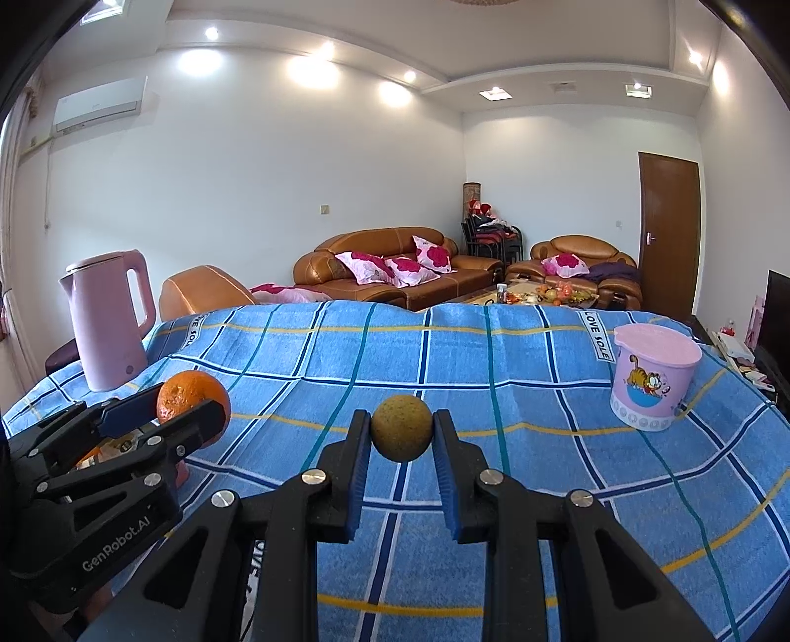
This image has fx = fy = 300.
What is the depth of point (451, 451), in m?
0.09
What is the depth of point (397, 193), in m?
3.17
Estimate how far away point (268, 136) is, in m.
1.97
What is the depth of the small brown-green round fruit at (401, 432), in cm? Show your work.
Physical size ≈ 2.7 cm
Opposite edges: (401, 394), (401, 462)
Apparent size = 462 − 394 = 68 px
Depth = focal length × physical size ÷ apparent size = 300 × 2.7 ÷ 68 = 11.9 cm
